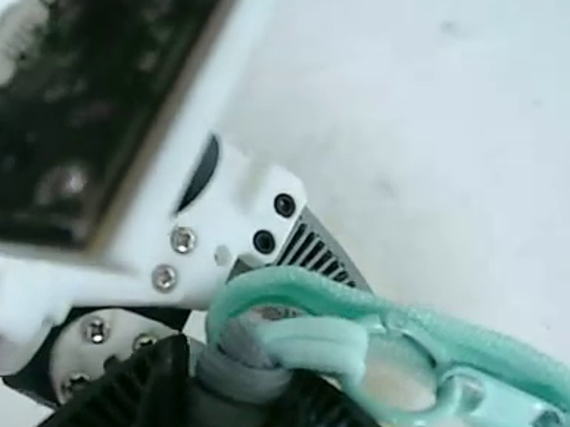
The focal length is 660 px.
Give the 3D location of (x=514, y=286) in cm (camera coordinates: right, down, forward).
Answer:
(12.9, 4.2, 38.4)

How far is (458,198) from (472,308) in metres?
0.064

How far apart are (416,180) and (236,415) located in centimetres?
28.4

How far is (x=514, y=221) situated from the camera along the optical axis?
15.59 inches

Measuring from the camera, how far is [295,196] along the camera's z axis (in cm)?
17.3

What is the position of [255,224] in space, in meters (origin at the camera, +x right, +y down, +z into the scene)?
(-0.007, 0.003, 0.167)

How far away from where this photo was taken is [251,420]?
11.9cm

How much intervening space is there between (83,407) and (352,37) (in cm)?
33.0

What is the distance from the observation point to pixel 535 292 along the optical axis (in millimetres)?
387

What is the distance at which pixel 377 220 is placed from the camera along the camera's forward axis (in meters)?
0.370

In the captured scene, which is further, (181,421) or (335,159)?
(335,159)

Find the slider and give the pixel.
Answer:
[464, 392]

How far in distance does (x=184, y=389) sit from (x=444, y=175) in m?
0.296

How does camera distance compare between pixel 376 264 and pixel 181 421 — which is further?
pixel 376 264

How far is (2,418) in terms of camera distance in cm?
28.8

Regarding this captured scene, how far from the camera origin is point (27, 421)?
29.2 centimetres

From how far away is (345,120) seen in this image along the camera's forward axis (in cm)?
38.1

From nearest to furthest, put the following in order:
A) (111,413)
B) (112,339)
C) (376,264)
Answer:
(111,413), (112,339), (376,264)
